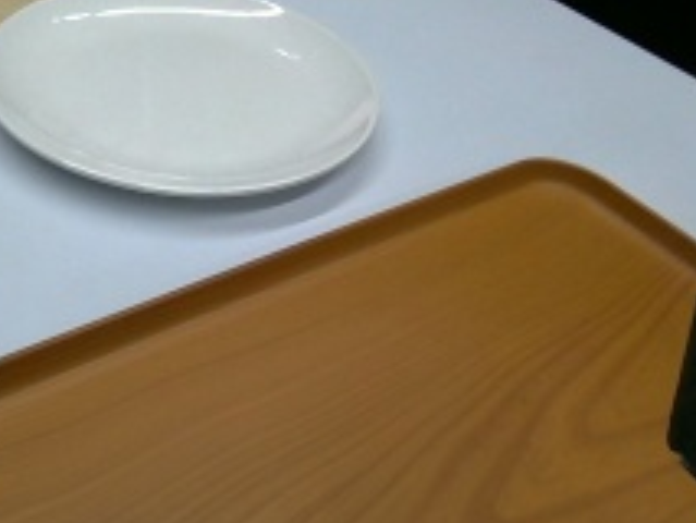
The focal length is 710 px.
Between the point at (x=622, y=263) and the tray at (x=403, y=459), what's the distance? Give it in centimetres. No need to be exact. Just the number.
Answer:
17
Taking the tray at (x=403, y=459) as the closer one, how much farther is the point at (x=593, y=207)? Give it in centimetres. No need to be exact. Just the number.
Answer:
14
Looking at this photo, is the point at (x=514, y=465) or the white plate at (x=181, y=80) farther from where the picture was taken?
Answer:
white plate at (x=181, y=80)
Compute the depth difference, the point at (x=354, y=8) minus the point at (x=429, y=400). Give it in centimetres. No need to be exact. Just the number.
Answer:
24
For this image, determine the depth of the point at (x=99, y=37). Give it in centimetres. No need to be exact. Just the number.
Answer:
39
What's the straight distance from the white plate at (x=181, y=80) over to the point at (x=429, y=400)? Give it in centimetres. No need to be exact. Just the number.
Answer:
22
